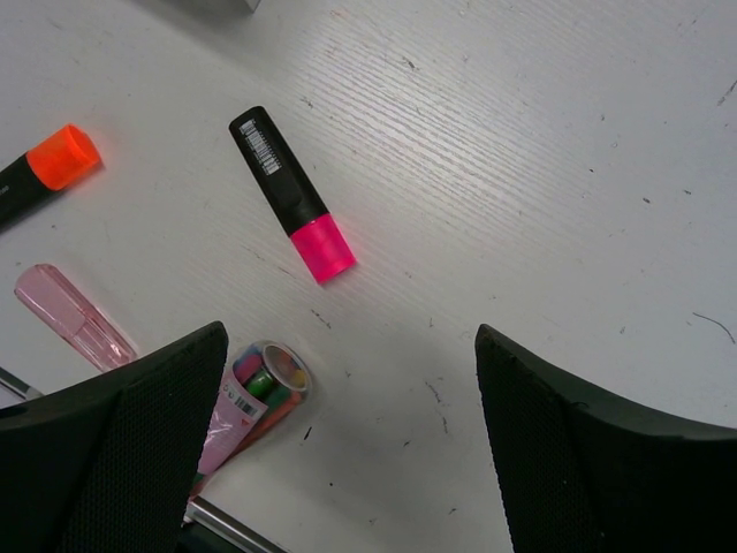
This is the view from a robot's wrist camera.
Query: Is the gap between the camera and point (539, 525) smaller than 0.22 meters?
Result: Yes.
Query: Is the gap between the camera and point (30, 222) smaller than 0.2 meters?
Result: No.
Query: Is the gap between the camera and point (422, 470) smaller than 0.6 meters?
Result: Yes.
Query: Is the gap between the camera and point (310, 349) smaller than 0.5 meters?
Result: Yes.
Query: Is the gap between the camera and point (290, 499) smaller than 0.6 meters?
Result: Yes.
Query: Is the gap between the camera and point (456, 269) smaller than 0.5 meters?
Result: Yes.
